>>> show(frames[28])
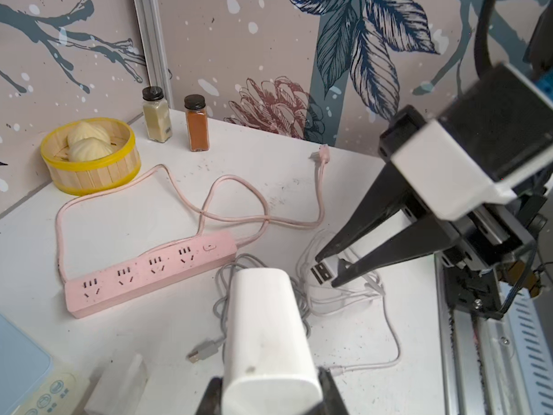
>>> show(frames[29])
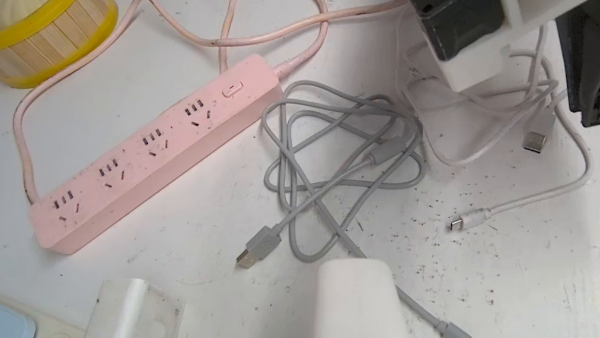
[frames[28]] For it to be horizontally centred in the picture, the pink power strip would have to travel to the right.
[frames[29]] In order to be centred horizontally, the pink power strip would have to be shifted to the right.
